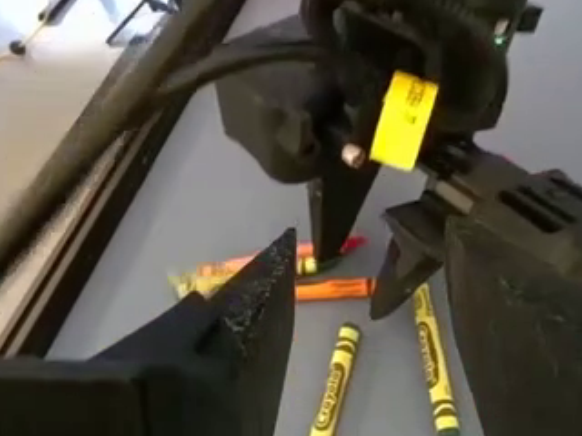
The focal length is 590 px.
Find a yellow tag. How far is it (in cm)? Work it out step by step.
Position in the image: (410, 100)
Opposite edges: (389, 164), (416, 79)
Span in pixels = √((416 − 389)² + (164 − 79)²) = 89 px
True span ≈ 2.8 cm
Distance = focal length × true span ÷ span in pixels = 590 × 2.8 ÷ 89 = 18.6 cm
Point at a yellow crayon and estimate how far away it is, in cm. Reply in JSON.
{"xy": [331, 411], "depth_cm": 24.7}
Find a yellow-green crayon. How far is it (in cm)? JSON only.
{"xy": [446, 418], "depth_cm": 22.9}
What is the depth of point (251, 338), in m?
0.07
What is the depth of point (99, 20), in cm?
246.0
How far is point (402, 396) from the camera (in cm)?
24.7
